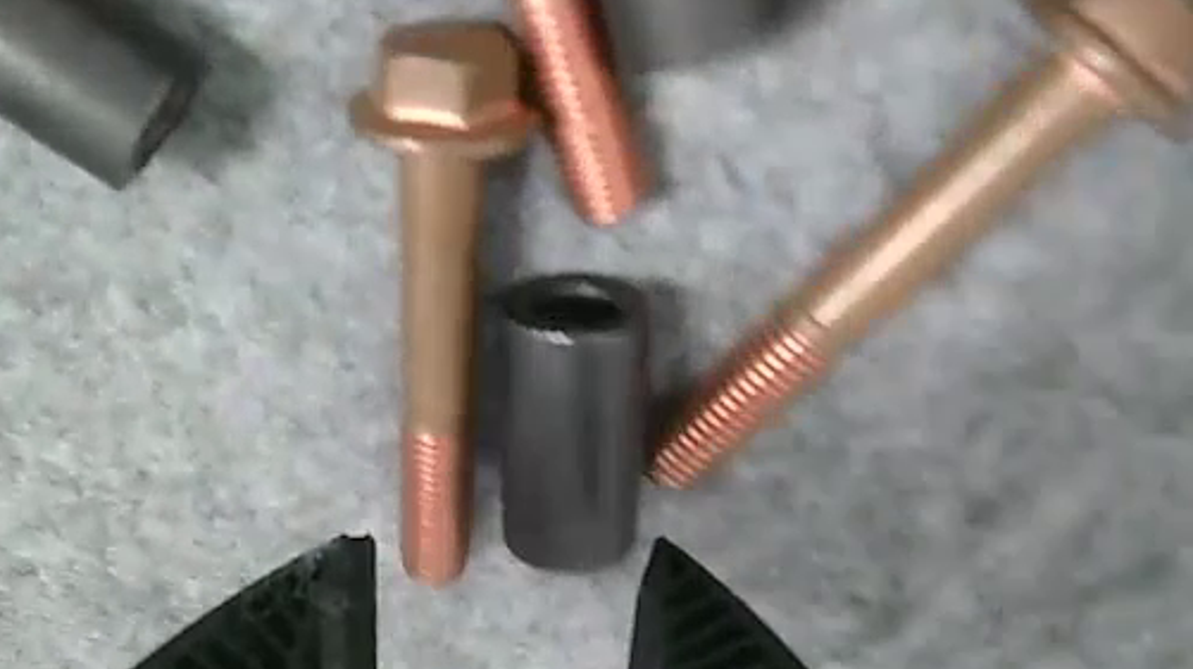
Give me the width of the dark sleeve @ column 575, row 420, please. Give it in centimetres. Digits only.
1.8
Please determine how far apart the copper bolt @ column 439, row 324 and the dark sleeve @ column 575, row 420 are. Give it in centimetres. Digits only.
2.0
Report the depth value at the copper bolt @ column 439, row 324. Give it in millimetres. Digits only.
127
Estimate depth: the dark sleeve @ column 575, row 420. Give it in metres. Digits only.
0.127
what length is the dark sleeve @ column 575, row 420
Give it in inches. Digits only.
1.5
